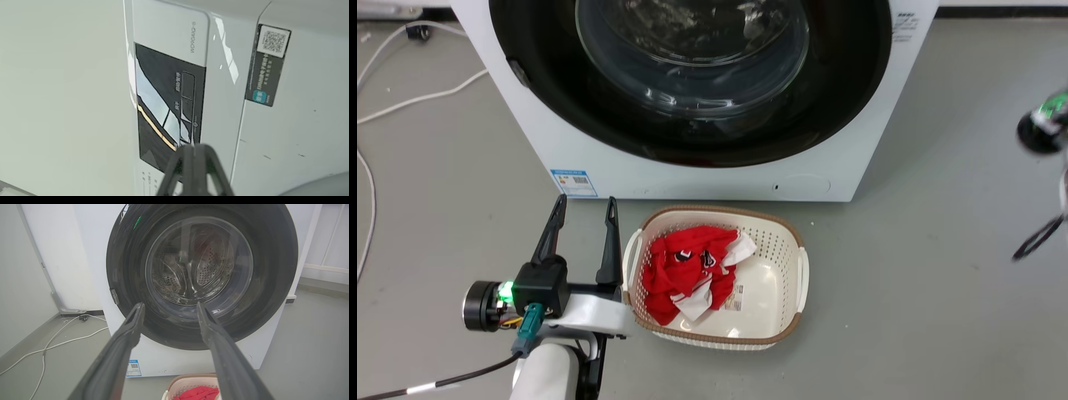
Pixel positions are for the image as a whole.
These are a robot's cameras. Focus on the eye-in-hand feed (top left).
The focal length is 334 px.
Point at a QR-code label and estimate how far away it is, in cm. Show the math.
Location: (271, 65)
Edge pixels: (256, 102), (275, 27)
Size in pixels = √((275 − 256)² + (102 − 27)²) = 77 px
Real size ≈ 6.7 cm
Depth = focal length × real size ÷ size in pixels = 334 × 6.7 ÷ 77 = 29.1 cm
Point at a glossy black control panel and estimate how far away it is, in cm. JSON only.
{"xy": [168, 105], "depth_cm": 35.8}
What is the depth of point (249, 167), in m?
0.34
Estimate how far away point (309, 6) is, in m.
0.29
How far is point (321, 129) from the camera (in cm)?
28.9
